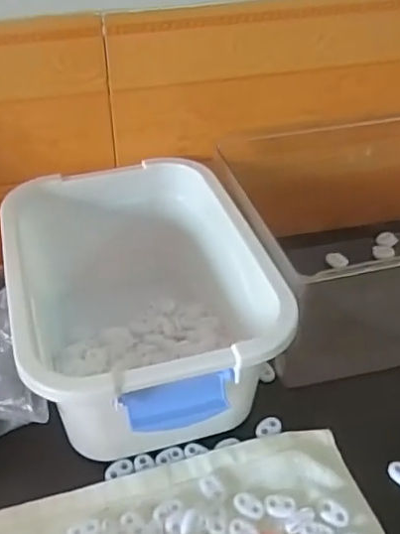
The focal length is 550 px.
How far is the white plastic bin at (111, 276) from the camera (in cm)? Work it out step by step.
Edges: (149, 159), (149, 451)
Real size ≈ 24.2 cm
Size in the image = 451 - 159 = 292 px
Depth = focal length · real size / size in the image = 550 · 24.2 / 292 = 45.6 cm
